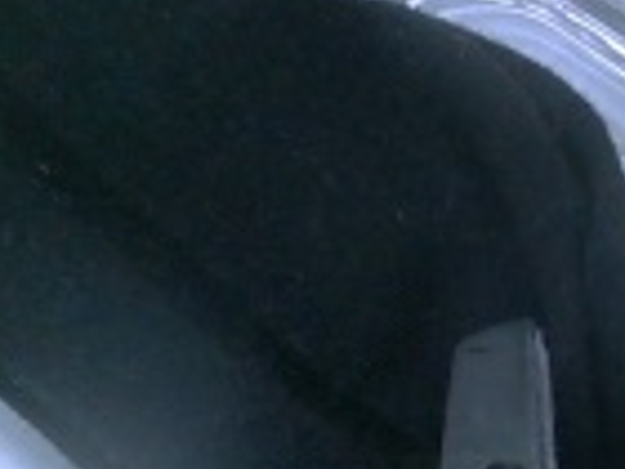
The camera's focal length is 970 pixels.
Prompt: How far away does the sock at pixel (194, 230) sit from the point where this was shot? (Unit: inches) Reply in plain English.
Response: Roughly 5.6 in from the viewpoint.

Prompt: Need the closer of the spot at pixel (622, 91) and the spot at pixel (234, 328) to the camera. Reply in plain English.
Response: Should be the spot at pixel (234, 328).

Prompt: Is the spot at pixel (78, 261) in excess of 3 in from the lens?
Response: yep

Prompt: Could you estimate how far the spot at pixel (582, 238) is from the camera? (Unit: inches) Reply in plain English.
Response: I'd say 4.8 in.

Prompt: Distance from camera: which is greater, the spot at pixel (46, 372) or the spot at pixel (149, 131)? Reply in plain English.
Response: Probably the spot at pixel (149, 131).

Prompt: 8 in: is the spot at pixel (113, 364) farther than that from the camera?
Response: nope

